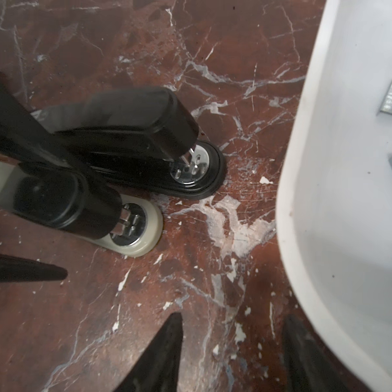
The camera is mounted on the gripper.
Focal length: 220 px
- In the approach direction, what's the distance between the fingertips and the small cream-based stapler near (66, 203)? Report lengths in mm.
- Something like 26 mm.
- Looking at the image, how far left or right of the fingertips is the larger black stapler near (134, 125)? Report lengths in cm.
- Estimate: 4.3 cm to the left.
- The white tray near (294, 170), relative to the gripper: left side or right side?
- Right, I think.
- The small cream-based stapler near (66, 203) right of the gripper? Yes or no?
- no
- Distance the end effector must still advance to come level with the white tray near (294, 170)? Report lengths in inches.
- 0.4 in along the approach axis.
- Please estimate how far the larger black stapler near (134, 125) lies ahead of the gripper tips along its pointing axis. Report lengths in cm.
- Approx. 4.5 cm.
